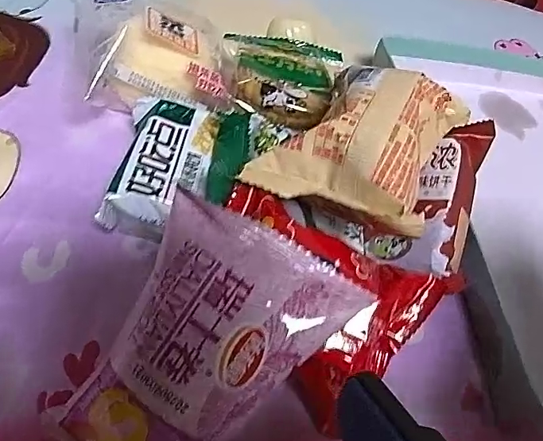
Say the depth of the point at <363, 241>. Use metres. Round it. 0.20
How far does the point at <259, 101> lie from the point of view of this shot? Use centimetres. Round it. 22
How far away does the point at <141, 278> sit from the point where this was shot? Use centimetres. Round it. 20
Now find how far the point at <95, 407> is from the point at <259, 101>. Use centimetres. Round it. 15
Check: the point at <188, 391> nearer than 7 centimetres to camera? No.
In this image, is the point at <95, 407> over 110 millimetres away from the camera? Yes.
